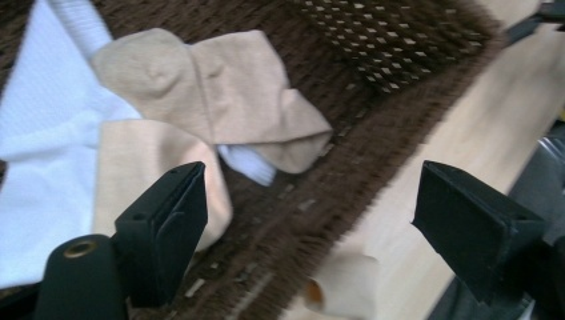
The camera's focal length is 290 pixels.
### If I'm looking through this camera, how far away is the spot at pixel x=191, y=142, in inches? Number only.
7.7

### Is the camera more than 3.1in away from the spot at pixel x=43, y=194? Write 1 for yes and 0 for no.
1

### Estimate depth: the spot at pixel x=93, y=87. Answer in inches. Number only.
7.3

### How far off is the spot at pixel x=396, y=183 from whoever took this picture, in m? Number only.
0.266

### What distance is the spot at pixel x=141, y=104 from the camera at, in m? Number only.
0.194

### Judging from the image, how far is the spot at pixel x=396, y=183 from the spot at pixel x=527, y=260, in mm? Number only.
207

